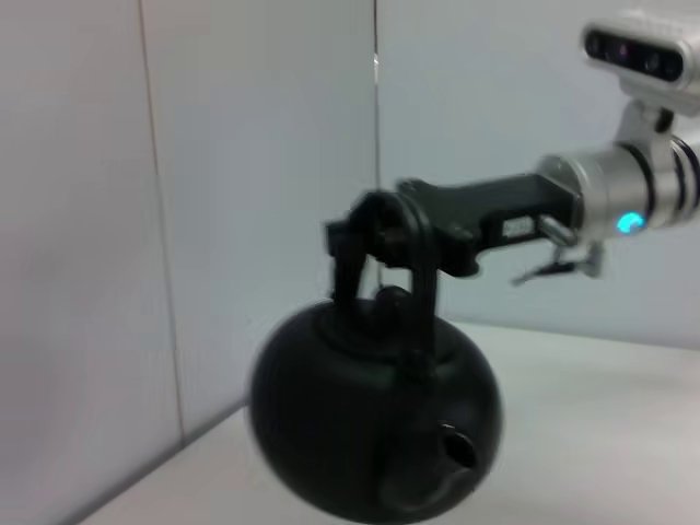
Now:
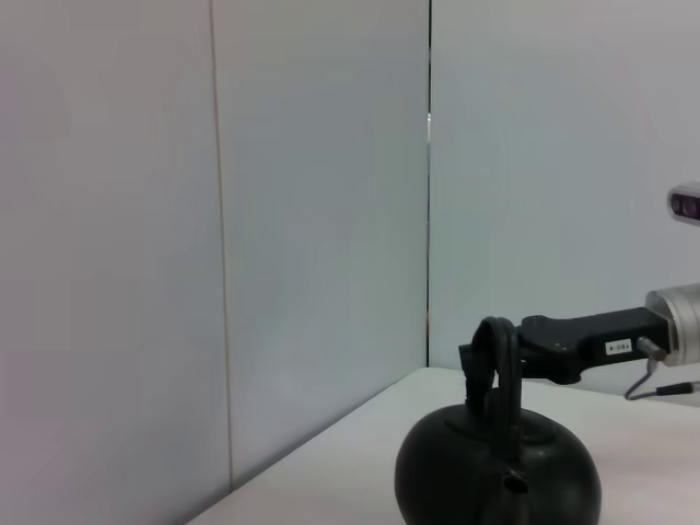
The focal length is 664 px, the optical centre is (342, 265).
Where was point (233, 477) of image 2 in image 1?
[185, 431]
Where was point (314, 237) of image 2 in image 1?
[259, 183]
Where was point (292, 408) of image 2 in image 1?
[243, 360]
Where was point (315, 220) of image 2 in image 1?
[260, 165]
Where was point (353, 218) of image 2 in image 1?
[301, 162]
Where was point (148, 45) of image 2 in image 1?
out of view
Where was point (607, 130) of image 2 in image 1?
[557, 67]
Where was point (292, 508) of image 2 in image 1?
[245, 461]
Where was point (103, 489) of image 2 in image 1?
[41, 453]
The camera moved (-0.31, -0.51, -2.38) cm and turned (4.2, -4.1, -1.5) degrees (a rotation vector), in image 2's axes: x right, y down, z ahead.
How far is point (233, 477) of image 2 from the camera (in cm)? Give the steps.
Match in image 1: (185, 431)
Lens distortion: small
With the camera's turn undone = (185, 431) rotated by (-4.2, 4.1, 1.5) degrees = (227, 477)
Shift in x = 227 - 233 = -6 px, too small to triangulate
Depth by eye ≈ 61.3 cm
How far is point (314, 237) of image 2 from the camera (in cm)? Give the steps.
Match in image 1: (259, 183)
Lens distortion: small
With the camera's turn undone = (259, 183) rotated by (-4.2, 4.1, 1.5) degrees = (309, 231)
Shift in y = 231 - 237 = -6 px, too small to triangulate
Depth by eye ≈ 70.1 cm
